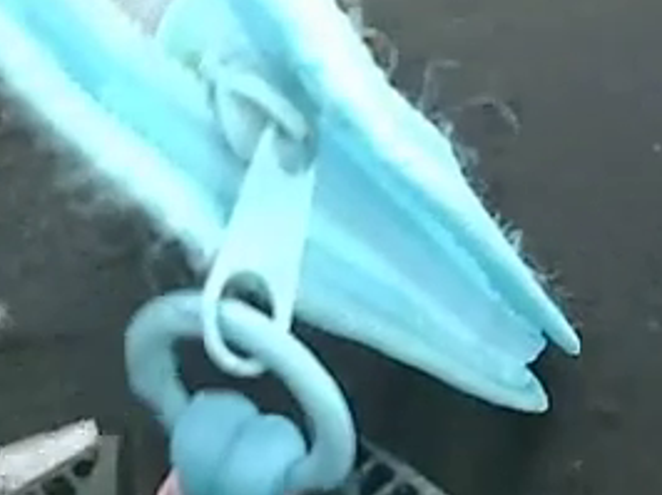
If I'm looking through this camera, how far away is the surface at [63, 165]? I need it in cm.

29.3

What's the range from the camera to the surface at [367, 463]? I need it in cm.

12.9

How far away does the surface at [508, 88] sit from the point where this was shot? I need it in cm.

34.9

